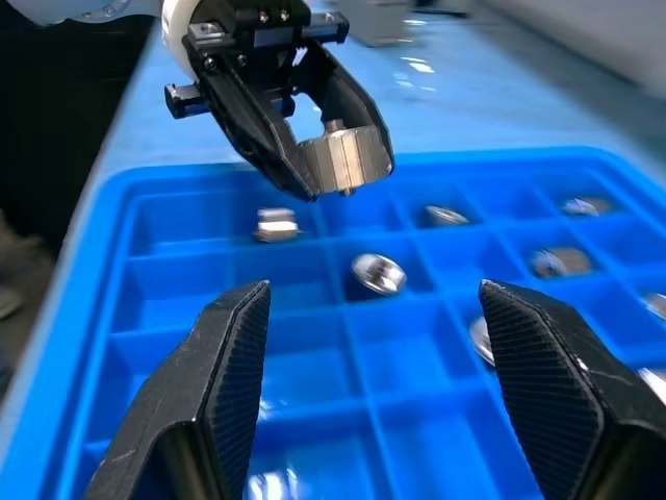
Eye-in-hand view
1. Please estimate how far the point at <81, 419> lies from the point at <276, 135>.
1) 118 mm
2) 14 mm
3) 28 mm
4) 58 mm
1) 118 mm
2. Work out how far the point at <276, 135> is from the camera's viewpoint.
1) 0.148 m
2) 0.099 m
1) 0.148 m
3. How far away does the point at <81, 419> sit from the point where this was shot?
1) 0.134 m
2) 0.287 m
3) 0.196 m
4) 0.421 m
1) 0.134 m
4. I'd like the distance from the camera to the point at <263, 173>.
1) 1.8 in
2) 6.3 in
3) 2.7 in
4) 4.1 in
2) 6.3 in
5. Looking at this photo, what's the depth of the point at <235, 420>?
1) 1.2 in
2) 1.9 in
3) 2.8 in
3) 2.8 in
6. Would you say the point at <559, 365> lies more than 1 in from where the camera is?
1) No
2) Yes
2) Yes
